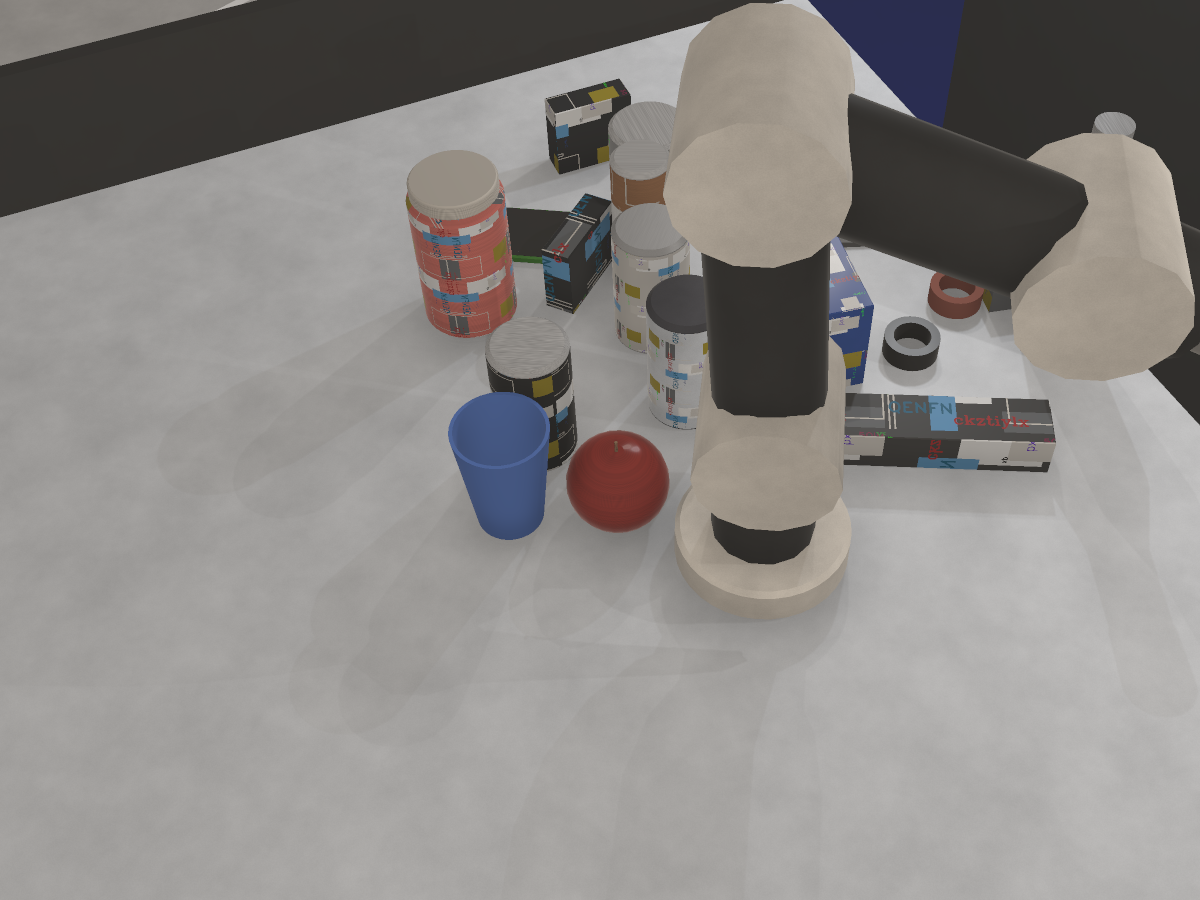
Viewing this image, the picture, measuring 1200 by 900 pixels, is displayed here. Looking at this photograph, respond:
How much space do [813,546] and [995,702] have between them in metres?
0.17

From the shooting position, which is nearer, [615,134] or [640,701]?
[640,701]

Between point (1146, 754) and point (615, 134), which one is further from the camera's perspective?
point (615, 134)

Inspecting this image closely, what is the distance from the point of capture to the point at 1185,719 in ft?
3.35

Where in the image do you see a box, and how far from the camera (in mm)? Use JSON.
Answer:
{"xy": [578, 253], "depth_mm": 1269}

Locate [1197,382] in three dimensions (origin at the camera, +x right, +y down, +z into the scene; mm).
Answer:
(641, -72, 1551)

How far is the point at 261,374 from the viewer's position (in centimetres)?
127.3

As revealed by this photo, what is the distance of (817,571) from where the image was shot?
42.19 inches

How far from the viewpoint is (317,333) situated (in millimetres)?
1303

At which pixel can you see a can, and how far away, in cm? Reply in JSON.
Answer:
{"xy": [642, 266], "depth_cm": 118.7}

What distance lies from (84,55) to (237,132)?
178mm

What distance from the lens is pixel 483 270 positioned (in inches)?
48.39

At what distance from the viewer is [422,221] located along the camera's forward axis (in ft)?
3.91

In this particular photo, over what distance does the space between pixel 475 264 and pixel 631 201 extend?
14.6cm

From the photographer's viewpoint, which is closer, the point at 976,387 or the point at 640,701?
the point at 640,701

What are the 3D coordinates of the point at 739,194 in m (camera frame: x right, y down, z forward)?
(0.076, -0.140, 0.791)

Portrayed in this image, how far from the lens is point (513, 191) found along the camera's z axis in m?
1.42

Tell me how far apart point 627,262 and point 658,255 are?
0.03 metres

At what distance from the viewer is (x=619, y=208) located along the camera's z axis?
4.124 feet
